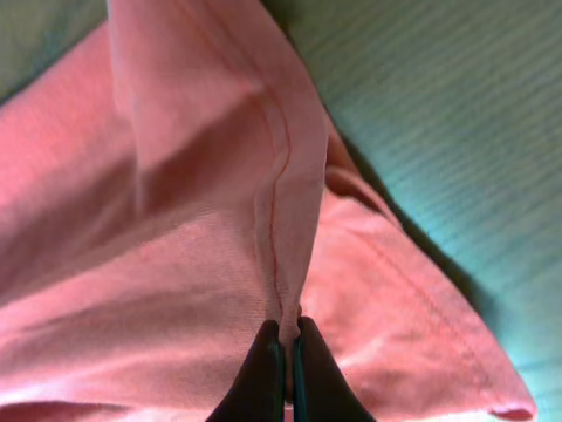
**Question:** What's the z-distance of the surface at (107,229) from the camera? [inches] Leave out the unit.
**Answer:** 6.3

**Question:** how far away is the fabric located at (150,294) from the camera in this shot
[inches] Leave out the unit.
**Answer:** 6.6

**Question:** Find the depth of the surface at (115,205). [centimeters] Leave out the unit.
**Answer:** 15.7

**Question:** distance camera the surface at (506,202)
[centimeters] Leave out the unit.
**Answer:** 15.0

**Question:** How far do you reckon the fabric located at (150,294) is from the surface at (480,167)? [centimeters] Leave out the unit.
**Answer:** 14.6

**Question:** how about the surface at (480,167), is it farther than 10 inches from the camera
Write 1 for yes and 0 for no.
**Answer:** 0

